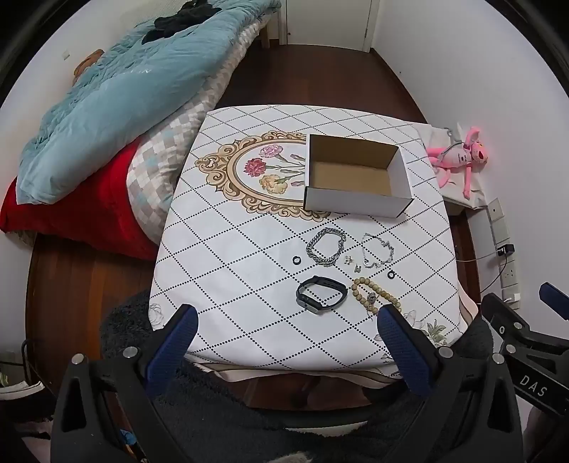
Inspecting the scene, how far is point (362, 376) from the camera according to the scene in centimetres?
34.7

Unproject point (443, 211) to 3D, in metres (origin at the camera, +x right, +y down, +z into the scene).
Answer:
(0.334, -0.064, 0.372)

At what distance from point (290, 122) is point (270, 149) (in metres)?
0.100

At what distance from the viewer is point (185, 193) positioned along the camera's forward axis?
39.4 cm

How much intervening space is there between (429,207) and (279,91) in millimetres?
1261

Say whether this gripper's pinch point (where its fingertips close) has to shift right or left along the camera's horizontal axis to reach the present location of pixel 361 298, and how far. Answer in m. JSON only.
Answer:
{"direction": "right", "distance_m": 0.119}

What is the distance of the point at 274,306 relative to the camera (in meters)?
0.323

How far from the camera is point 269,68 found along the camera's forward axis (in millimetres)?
1319

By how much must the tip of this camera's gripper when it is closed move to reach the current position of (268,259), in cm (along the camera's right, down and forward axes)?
(-2.7, -0.7, 21.8)

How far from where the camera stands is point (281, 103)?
113.4cm

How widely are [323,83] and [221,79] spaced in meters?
0.974

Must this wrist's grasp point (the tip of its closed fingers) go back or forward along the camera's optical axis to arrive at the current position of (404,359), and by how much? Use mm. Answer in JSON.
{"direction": "back", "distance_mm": 55}

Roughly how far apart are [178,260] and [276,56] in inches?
77.91

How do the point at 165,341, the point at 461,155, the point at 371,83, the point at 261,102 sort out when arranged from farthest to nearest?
1. the point at 371,83
2. the point at 261,102
3. the point at 461,155
4. the point at 165,341

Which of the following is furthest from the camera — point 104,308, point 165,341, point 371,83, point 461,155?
point 371,83

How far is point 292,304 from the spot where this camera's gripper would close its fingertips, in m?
0.203

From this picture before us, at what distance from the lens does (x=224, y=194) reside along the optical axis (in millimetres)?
392

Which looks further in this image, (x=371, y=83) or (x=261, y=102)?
(x=371, y=83)

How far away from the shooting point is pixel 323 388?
0.511m

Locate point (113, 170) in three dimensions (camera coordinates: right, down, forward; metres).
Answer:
(-0.385, -0.160, 0.357)

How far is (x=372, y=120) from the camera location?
466 millimetres

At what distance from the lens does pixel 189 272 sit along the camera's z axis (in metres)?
0.341

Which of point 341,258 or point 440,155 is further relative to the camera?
point 440,155

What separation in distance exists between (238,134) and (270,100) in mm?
932

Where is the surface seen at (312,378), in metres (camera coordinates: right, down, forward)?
(0.087, 0.442, 0.609)

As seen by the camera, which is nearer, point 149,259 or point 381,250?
point 381,250

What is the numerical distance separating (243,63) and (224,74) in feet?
3.906
